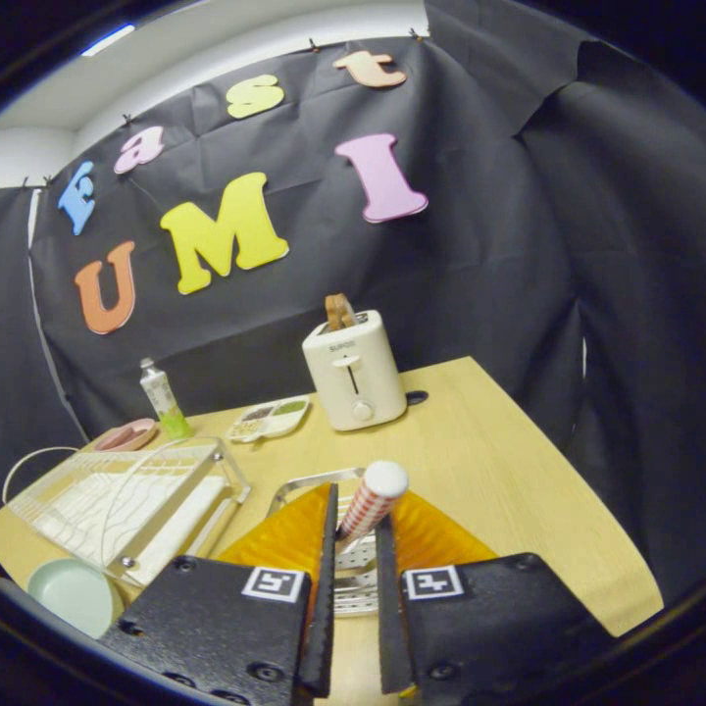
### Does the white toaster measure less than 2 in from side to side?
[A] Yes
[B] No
[B] No

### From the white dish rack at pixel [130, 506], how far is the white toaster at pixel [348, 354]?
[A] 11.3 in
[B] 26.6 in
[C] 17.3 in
[C] 17.3 in

